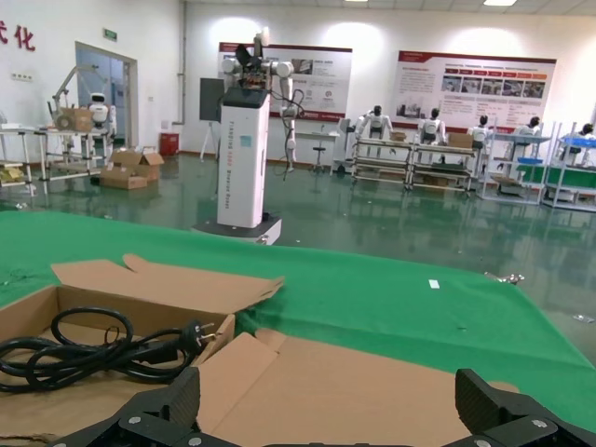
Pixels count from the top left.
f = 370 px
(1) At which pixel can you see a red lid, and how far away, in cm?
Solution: Red lid not found
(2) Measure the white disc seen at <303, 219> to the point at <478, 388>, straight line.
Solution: Can't see any white disc
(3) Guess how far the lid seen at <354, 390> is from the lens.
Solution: 39 cm
